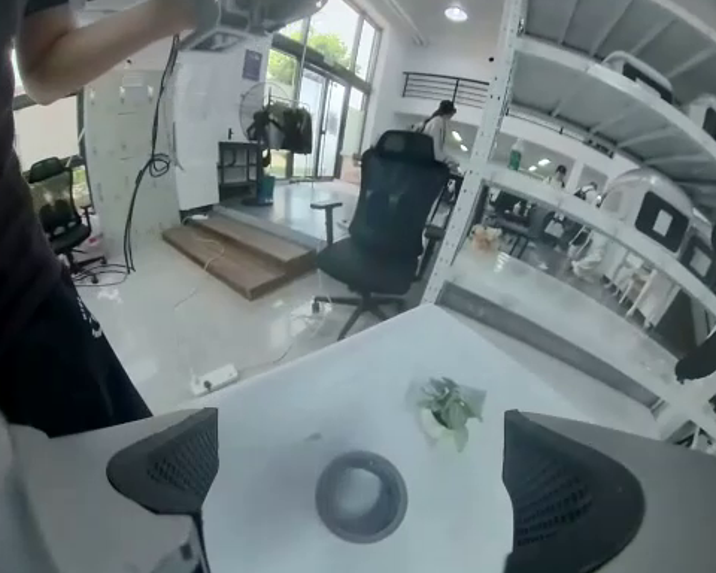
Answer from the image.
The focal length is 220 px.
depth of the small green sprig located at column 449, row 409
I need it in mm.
243 millimeters

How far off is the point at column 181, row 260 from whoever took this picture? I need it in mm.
1622 millimeters

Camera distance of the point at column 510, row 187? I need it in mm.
568 millimeters

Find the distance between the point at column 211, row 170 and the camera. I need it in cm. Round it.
199 centimeters

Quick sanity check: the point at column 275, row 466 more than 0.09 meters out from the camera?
Yes

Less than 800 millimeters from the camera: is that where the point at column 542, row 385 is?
Yes

